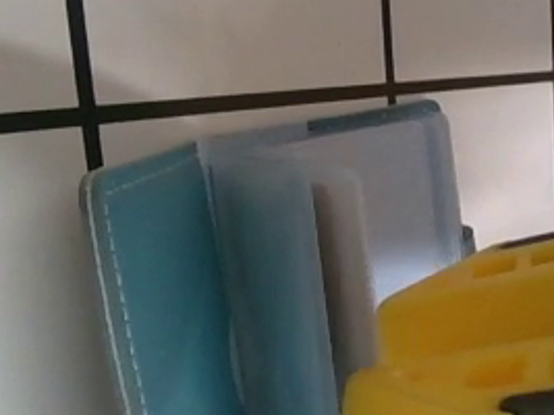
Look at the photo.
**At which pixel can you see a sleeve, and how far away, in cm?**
(343, 256), 16 centimetres

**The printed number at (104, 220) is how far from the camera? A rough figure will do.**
not visible

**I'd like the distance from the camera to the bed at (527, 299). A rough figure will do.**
not in frame

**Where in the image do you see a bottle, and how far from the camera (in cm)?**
not visible

